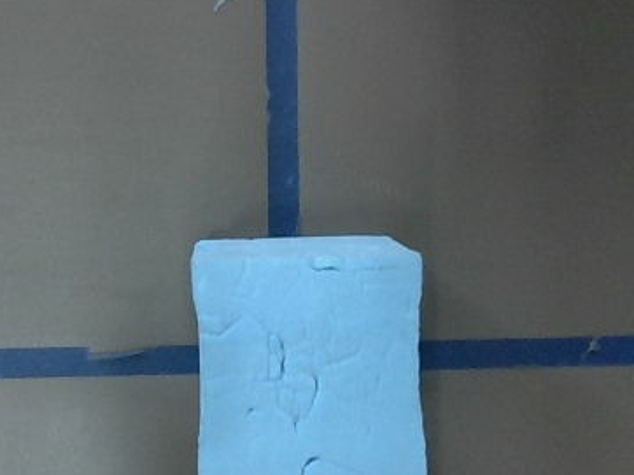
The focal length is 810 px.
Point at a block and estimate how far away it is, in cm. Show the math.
Location: (309, 319)
Endpoints: (201, 365), (418, 359)
Size in pixels = sqrt((418 - 201)^2 + (365 - 359)^2) = 217 px
Actual size ≈ 5.5 cm
Distance from the camera = focal length * actual size / size in pixels = 810 * 5.5 / 217 = 20.5 cm
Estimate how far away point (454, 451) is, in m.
0.271
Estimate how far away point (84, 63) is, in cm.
25.4
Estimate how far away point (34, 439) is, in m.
0.269
